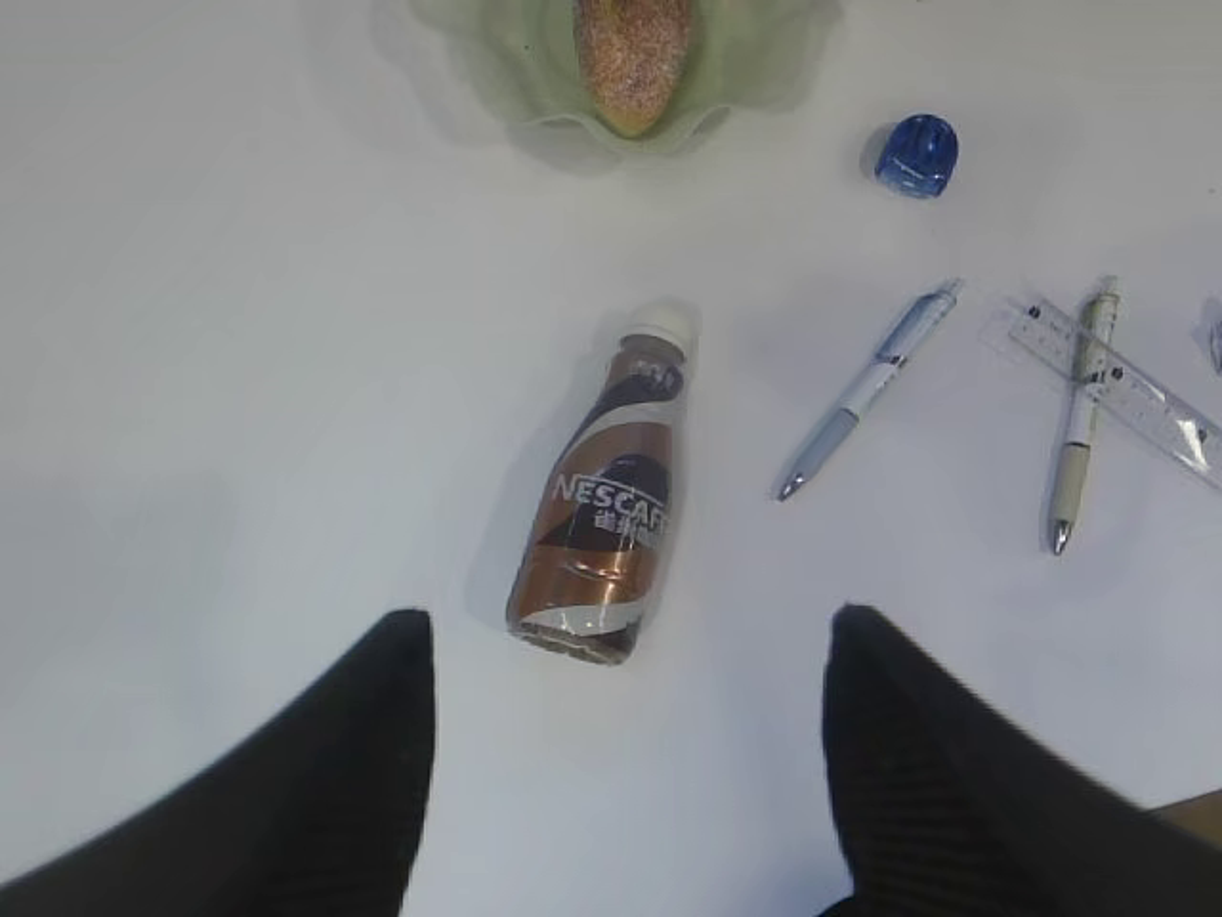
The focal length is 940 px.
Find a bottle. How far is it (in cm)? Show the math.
Pixel: (606, 503)
Edges: (558, 458), (676, 497)
Size in the image = √((676 - 558)² + (497 - 458)²) = 124 px
Real size ≈ 5.6 cm
Distance from the camera = focal length × real size / size in the image = 940 × 5.6 / 124 = 42.5 cm
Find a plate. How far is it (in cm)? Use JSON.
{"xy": [755, 77], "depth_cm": 50.9}
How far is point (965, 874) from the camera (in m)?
0.078
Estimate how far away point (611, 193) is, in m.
0.499
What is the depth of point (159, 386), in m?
0.467
